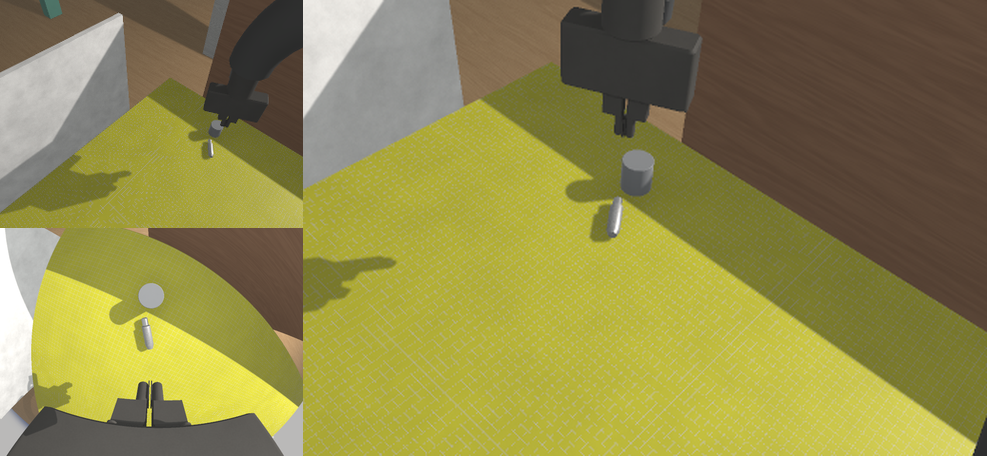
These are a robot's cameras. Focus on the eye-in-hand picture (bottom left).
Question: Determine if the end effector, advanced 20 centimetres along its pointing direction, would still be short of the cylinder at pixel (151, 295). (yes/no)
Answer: no

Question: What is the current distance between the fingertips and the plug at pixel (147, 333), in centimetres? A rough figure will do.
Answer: 12 centimetres

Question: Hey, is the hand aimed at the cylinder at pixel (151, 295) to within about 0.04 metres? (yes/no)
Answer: no

